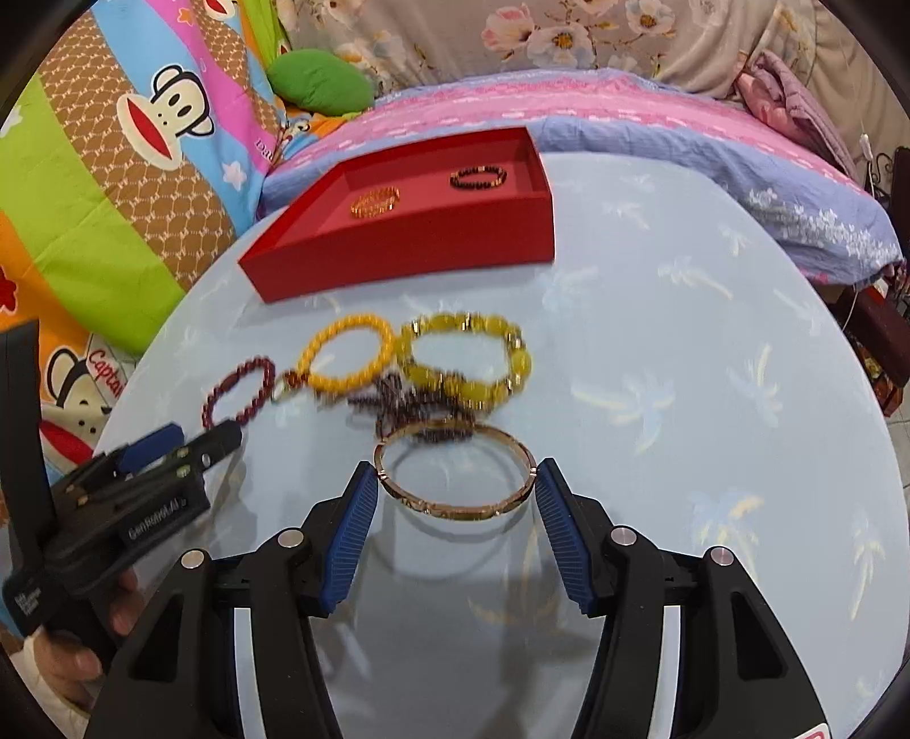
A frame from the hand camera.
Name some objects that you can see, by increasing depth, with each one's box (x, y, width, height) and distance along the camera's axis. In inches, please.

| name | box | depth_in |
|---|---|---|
| gold bracelet | [395, 313, 137, 101] | 6.2 |
| dark brown bracelet | [348, 371, 127, 72] | 6.5 |
| dark brown bracelet | [201, 356, 75, 74] | 8.3 |
| red box | [239, 128, 316, 174] | 8.6 |
| gold bracelet | [350, 186, 50, 32] | 14.0 |

